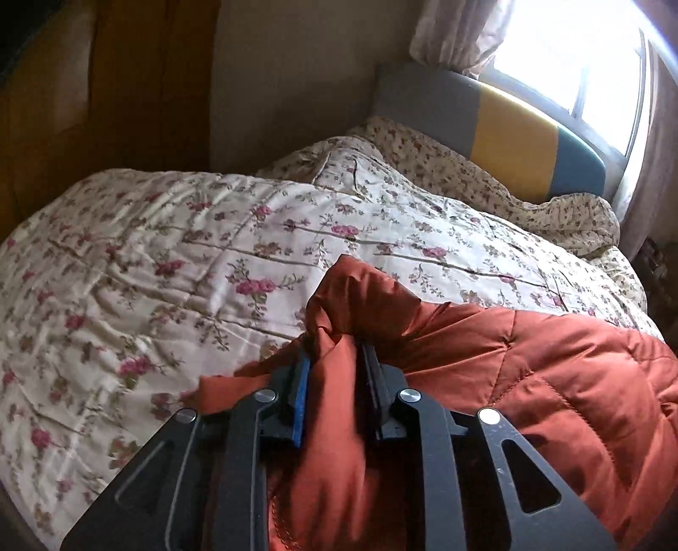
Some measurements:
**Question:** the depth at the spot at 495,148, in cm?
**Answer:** roughly 72.8 cm

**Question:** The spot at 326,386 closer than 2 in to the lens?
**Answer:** no

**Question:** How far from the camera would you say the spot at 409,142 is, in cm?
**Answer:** roughly 77.6 cm

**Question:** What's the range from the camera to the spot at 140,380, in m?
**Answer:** roughly 0.124 m

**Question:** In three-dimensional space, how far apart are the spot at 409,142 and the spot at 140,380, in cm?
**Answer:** roughly 92.4 cm

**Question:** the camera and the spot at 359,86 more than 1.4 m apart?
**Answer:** no

